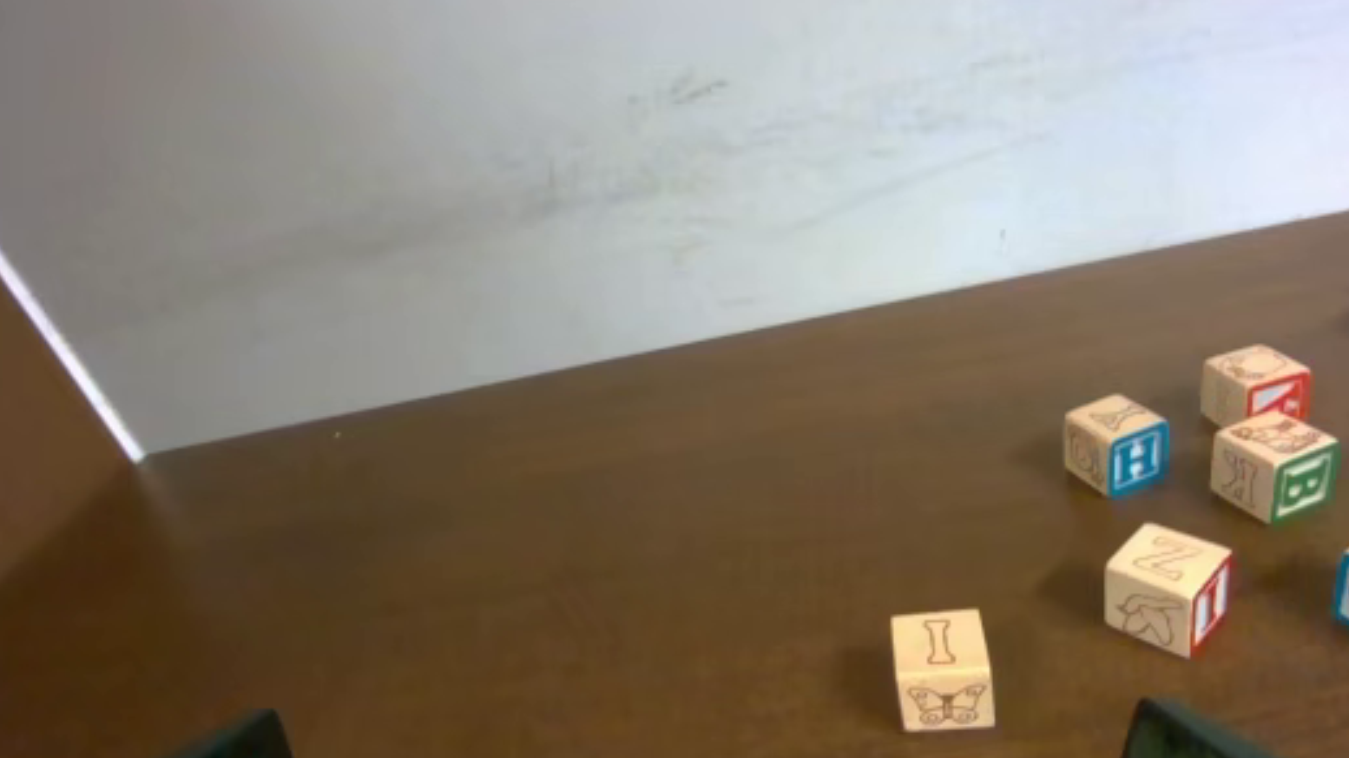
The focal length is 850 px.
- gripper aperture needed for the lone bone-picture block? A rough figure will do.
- 3 centimetres
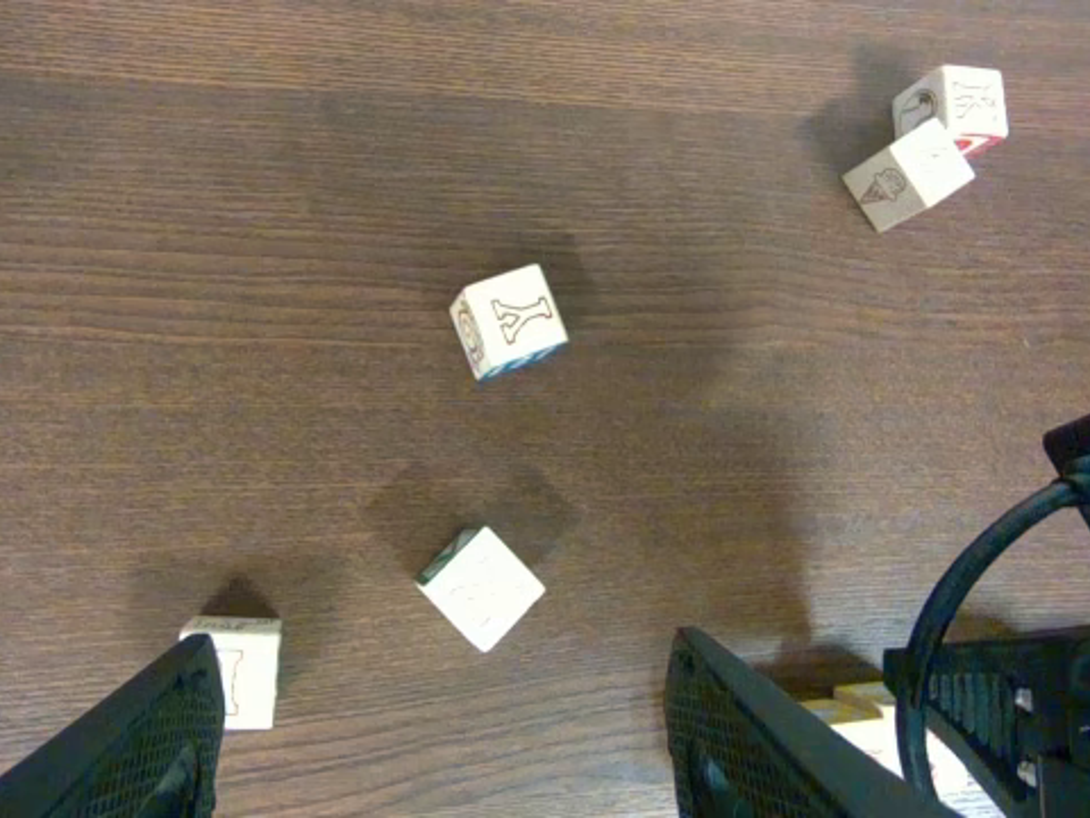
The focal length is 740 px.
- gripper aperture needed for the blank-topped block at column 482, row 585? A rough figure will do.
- 3 centimetres
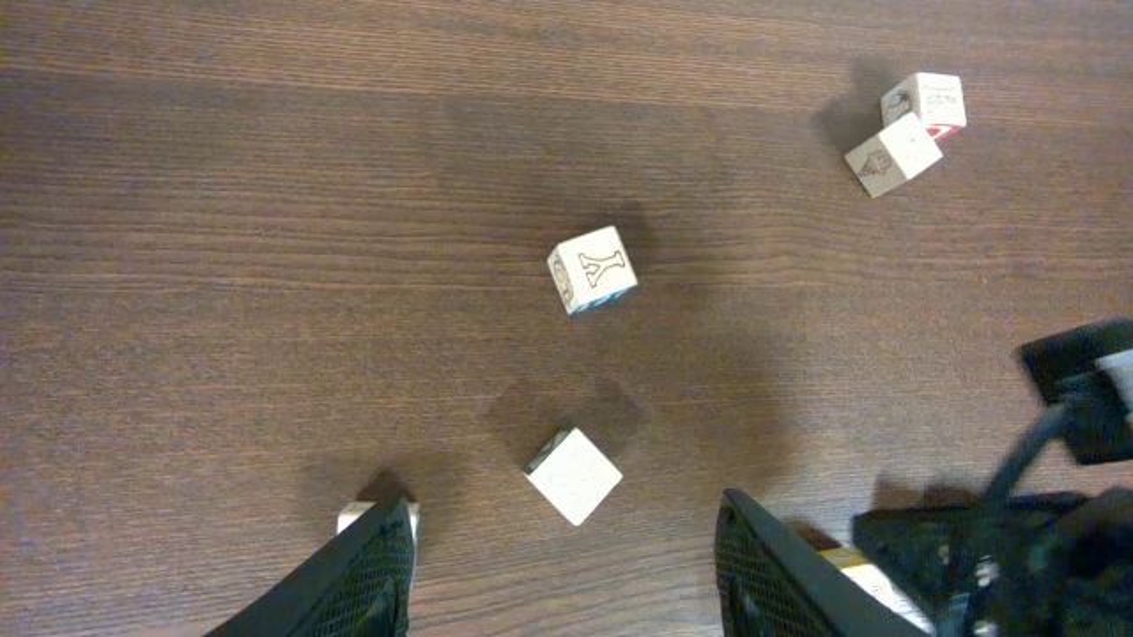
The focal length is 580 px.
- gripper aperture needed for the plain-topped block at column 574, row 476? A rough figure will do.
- 3 centimetres
